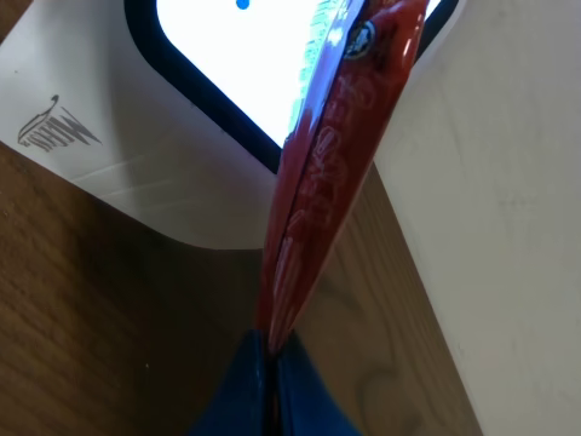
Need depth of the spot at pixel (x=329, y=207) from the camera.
74mm

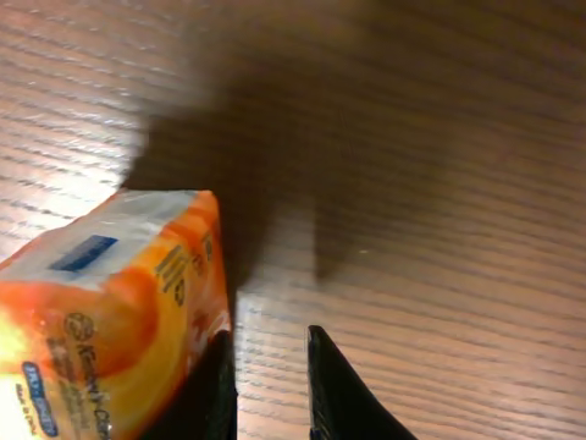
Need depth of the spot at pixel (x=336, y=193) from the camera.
103mm

